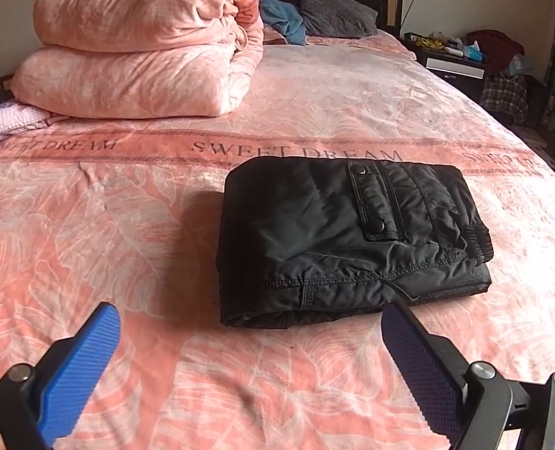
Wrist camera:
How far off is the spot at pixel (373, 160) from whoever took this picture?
Its depth is about 422 millimetres.

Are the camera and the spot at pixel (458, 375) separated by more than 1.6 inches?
Yes.

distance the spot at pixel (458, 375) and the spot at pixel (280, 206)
That's roughly 306 millimetres.

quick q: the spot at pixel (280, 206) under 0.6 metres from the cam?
Yes.

